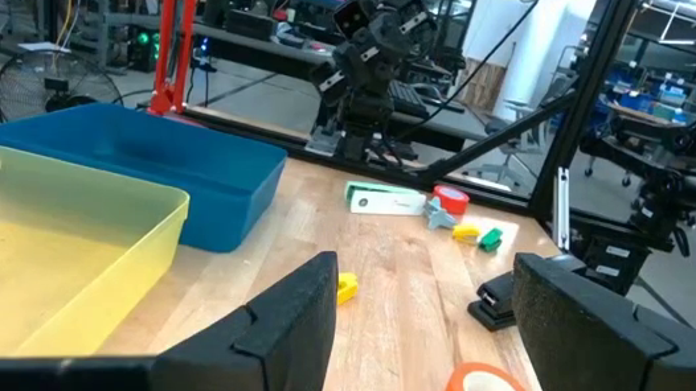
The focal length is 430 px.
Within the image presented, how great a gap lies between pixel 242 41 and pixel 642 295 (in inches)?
103.38

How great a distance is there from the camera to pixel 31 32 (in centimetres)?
385.9

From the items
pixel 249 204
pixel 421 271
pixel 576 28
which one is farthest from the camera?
pixel 576 28

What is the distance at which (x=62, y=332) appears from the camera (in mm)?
246

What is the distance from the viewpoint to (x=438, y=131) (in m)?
1.046

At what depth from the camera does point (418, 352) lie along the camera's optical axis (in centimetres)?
36.8

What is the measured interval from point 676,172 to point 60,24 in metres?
4.594

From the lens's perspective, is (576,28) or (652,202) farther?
(576,28)

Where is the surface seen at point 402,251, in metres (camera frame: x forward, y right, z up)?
(0.533, 0.069, -0.070)

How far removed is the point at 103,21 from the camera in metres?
3.888

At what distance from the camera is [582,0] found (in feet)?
12.327

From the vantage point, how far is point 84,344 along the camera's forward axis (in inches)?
10.87

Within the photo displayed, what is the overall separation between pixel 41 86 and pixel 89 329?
252.0cm

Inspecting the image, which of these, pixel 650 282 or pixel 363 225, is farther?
pixel 650 282

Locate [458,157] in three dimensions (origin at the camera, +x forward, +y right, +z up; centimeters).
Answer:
(74.3, 19.5, 6.7)

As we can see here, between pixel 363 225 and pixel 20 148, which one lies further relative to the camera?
pixel 363 225

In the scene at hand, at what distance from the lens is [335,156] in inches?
30.35

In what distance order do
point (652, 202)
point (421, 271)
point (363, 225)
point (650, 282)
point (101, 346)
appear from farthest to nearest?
point (650, 282)
point (652, 202)
point (363, 225)
point (421, 271)
point (101, 346)

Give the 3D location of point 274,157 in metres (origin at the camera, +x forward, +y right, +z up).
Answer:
(0.578, -0.096, 0.050)

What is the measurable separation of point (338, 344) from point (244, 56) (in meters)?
0.876

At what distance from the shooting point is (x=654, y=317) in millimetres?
66

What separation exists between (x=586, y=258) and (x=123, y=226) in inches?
29.93

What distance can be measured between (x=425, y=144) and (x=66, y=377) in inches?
41.94
